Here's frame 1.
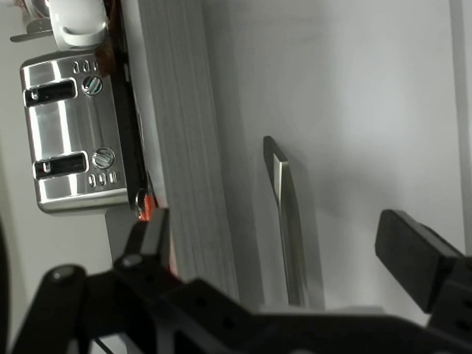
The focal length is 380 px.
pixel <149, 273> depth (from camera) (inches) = 4
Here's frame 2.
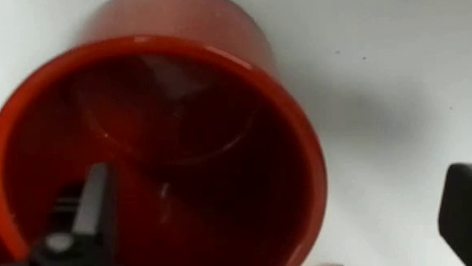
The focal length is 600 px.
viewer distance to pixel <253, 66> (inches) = 6
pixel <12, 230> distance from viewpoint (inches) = 6
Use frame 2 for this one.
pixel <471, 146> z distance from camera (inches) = 10
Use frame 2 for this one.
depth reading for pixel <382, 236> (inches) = 11
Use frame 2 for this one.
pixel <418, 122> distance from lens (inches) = 10
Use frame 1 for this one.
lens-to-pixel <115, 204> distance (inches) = 23
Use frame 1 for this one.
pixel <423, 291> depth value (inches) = 5
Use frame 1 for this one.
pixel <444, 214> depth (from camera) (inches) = 11
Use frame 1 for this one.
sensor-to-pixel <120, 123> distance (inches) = 23
